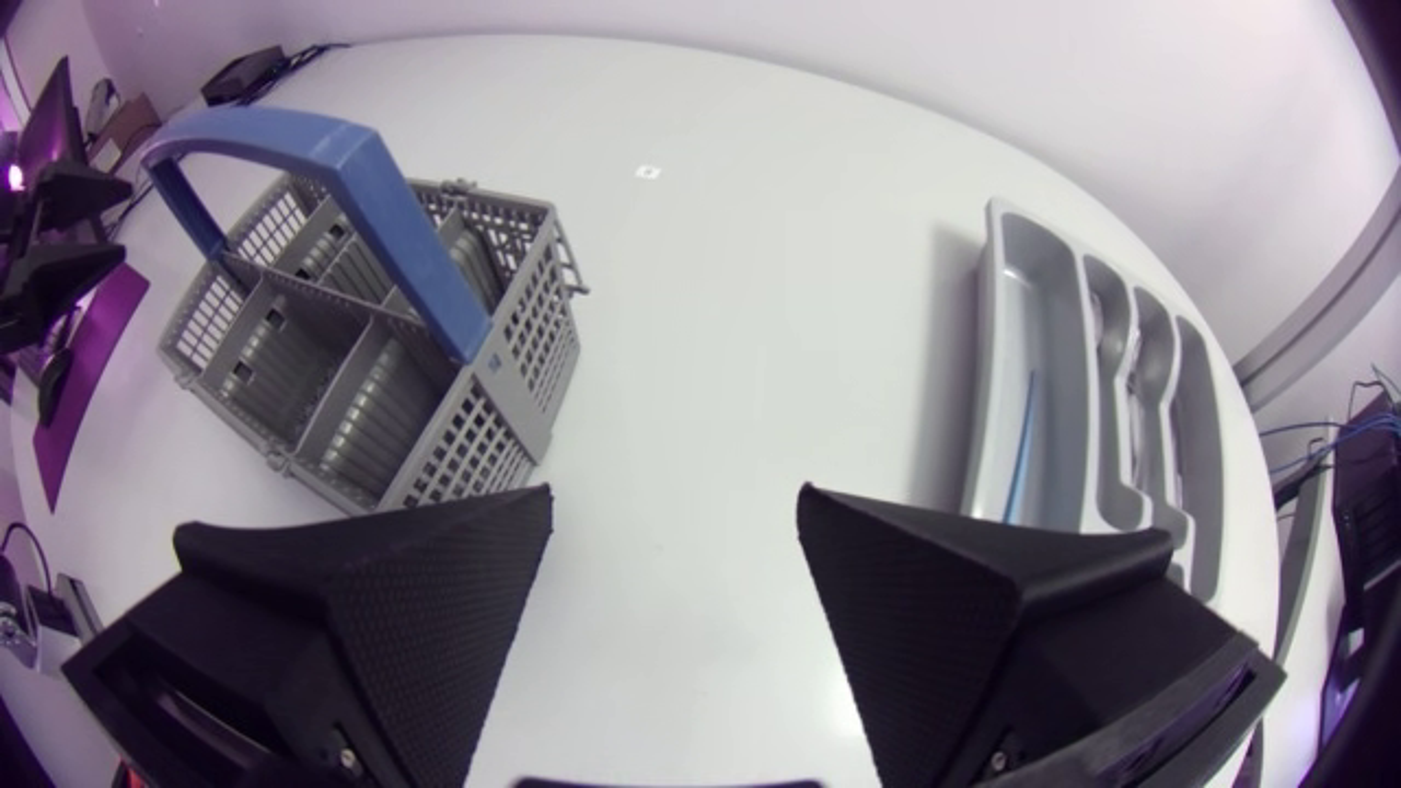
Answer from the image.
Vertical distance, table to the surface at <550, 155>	0.0 inches
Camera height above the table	10.3 inches
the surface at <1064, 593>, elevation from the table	8.5 inches
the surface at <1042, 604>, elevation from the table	8.5 inches
